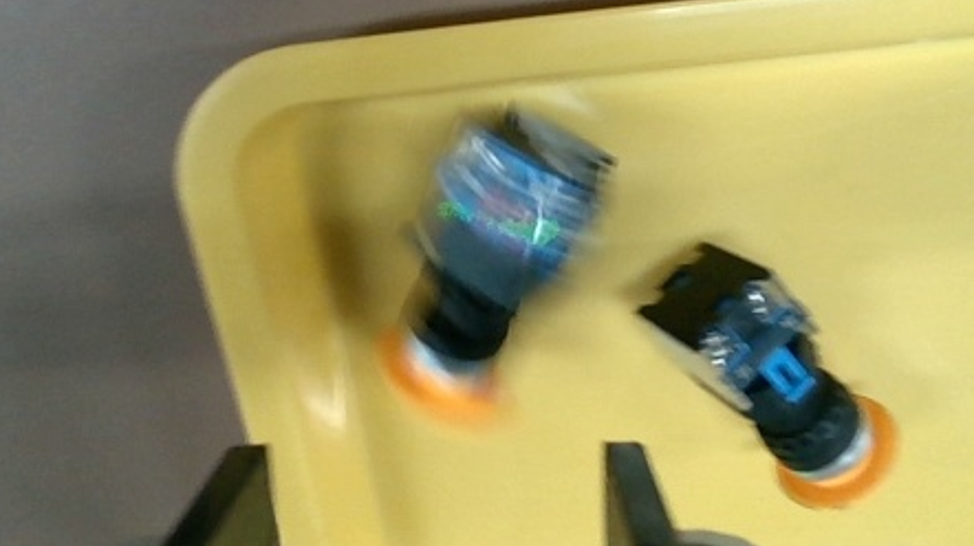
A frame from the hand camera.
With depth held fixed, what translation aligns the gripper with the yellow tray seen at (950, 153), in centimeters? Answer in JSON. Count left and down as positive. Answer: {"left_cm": -14.0, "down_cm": -5.5}
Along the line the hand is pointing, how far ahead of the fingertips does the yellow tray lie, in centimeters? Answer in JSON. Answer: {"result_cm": 7.9}
